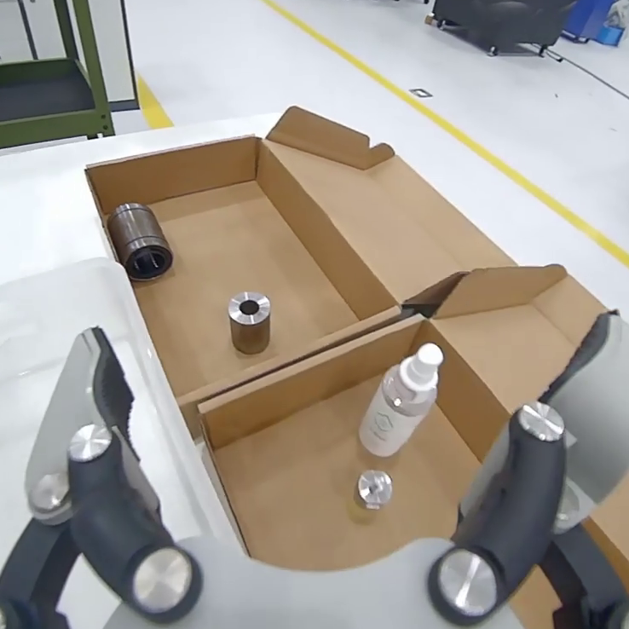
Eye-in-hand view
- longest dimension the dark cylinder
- The estimated length of the dark cylinder is 0.085 m.
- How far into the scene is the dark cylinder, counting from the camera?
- The dark cylinder lies at roughly 0.412 m from the camera.
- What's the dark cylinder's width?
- The physical width of the dark cylinder comes out to 0.050 m.
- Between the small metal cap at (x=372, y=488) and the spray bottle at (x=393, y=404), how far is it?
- The Euclidean distance from the spray bottle to the small metal cap measures 0.066 m.
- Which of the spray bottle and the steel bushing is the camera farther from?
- Out of the spray bottle and the steel bushing, the one further from the camera is the steel bushing.
